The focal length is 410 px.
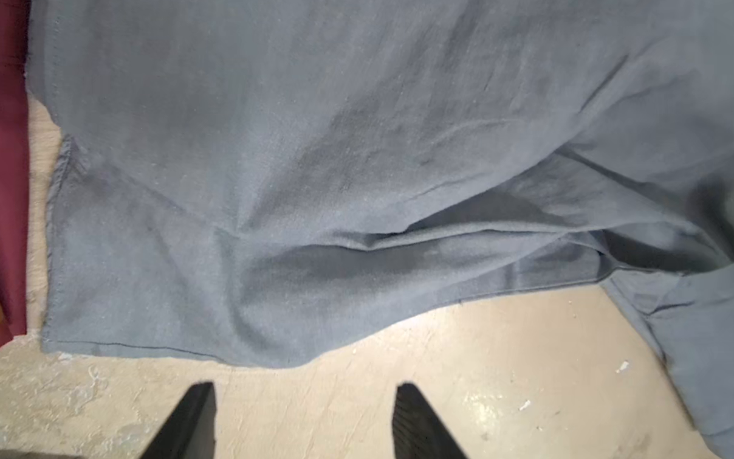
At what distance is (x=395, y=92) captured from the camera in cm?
20.4

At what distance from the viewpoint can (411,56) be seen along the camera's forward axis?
0.20 metres

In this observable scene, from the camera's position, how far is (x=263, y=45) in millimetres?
177

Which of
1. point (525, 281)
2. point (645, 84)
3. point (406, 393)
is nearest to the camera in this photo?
point (406, 393)

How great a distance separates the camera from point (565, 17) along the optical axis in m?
0.22

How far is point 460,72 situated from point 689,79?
0.12 m

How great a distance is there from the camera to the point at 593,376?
335 millimetres

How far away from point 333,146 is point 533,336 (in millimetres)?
195

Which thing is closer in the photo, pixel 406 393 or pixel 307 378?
pixel 406 393

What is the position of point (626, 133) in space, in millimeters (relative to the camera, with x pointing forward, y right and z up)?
(247, 140, 52)

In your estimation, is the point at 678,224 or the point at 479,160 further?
the point at 678,224

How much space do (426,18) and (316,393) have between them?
0.685 feet

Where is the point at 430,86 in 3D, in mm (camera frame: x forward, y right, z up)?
(208, 30, 69)

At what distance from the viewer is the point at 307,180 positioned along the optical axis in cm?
19.2

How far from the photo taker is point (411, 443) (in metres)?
0.09

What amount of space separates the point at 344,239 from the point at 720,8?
236mm

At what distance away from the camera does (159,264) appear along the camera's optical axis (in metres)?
0.19

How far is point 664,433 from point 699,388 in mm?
45

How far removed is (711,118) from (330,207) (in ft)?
0.71

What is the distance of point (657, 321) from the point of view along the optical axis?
0.32 meters

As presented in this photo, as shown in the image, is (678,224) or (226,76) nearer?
(226,76)

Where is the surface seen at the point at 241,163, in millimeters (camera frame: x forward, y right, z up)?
(179, -59, 29)

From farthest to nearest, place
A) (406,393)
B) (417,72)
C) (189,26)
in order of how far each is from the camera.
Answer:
(417,72) → (189,26) → (406,393)
